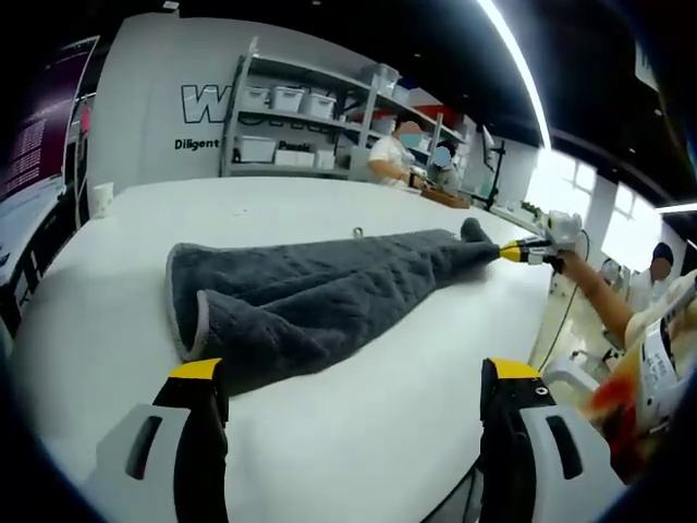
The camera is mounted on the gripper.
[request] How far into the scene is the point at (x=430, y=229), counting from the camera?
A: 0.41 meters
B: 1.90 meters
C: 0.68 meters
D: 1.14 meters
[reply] C
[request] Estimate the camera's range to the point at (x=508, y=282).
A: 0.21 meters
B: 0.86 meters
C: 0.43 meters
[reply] C
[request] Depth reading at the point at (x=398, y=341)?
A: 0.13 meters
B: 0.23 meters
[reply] B
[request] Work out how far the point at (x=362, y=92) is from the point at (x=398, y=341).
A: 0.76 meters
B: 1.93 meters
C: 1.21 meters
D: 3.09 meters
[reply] D
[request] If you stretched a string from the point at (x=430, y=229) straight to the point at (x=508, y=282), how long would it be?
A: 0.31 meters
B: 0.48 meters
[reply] A
